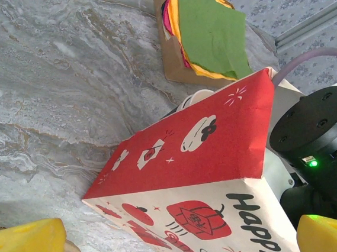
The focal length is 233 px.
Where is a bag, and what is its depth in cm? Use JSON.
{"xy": [209, 172], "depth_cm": 13.8}
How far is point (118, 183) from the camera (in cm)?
24.8
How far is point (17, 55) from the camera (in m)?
0.31
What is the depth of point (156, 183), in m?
0.18
